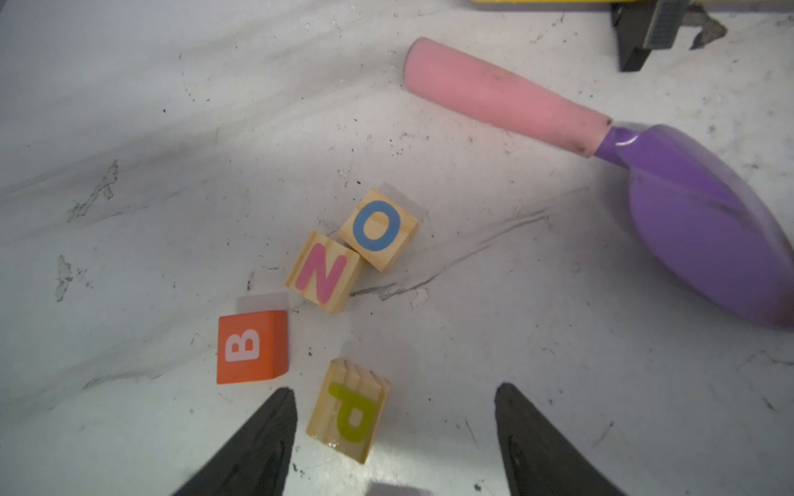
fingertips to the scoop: 13.4cm
